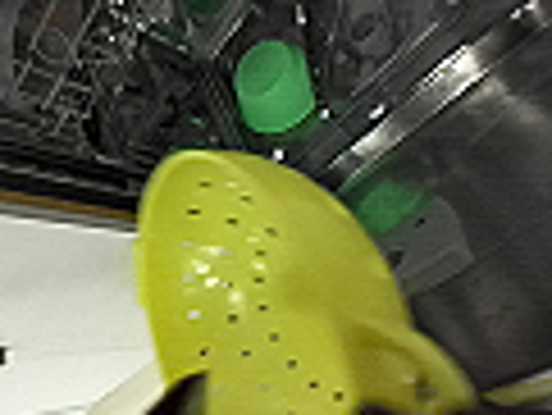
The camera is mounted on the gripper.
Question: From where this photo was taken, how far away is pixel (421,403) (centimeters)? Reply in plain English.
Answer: From where the picture was taken, pixel (421,403) is about 11.3 centimeters away.

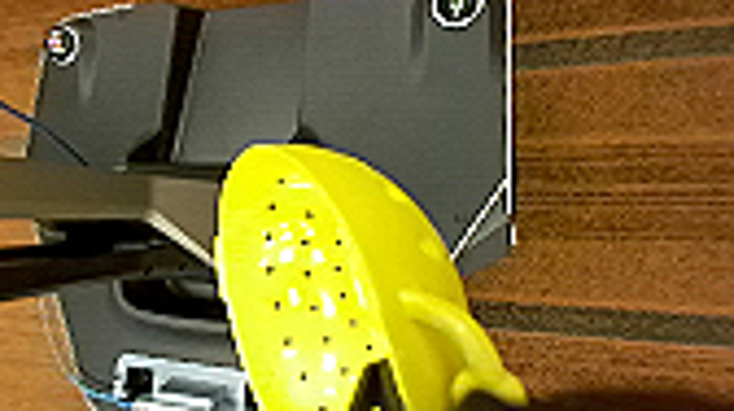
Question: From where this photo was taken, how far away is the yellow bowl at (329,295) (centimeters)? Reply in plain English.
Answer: From where the picture was taken, the yellow bowl at (329,295) is about 19.9 centimeters away.

